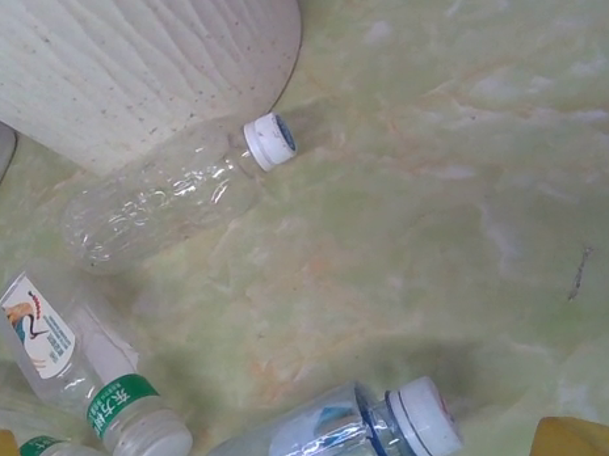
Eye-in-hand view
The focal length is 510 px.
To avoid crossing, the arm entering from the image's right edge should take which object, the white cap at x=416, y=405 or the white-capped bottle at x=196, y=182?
the white cap
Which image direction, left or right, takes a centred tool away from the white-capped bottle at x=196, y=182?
right
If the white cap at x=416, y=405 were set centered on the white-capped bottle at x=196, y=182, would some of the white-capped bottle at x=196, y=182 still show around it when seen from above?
yes
